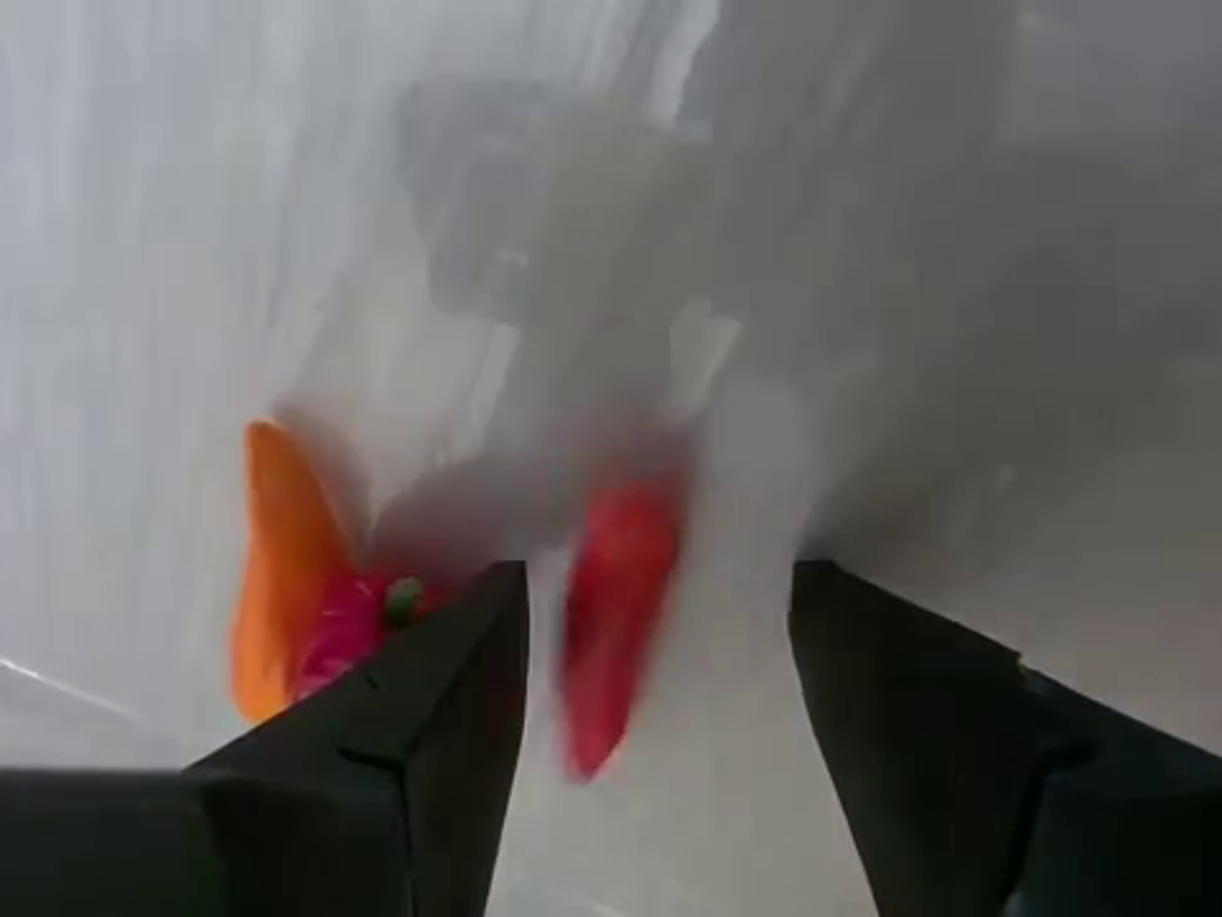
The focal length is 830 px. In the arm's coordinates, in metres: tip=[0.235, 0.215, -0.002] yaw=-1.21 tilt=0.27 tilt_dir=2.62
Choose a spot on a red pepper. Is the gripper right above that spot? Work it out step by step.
Red pepper: at (614, 620)
Going straight down, the gripper lands at: (671, 610)
Error right in the picture ≈ -0.008 m
Error up in the picture ≈ 0.000 m
Picture right, in the arm's axes = (cos(yaw), sin(yaw)) = (cos(-1.21), sin(-1.21)) = (0.353, -0.936)
Picture up, in the arm's axes = (-sin(yaw), cos(yaw)) = (0.936, 0.353)
Move = error right * picture right + error up * picture up = -0.008 * (0.353, -0.936) + 0.000 * (0.936, 0.353) = (-0.003, 0.007) m
Target = tip + move = (0.235, 0.215) + (-0.003, 0.007) = (0.232, 0.222) m
Length of the move = sqrt((-0.003)^2 + 0.007^2) = 0.008 m
Lined up (within 0.02 m)? 0.008 < 0.02, so yes
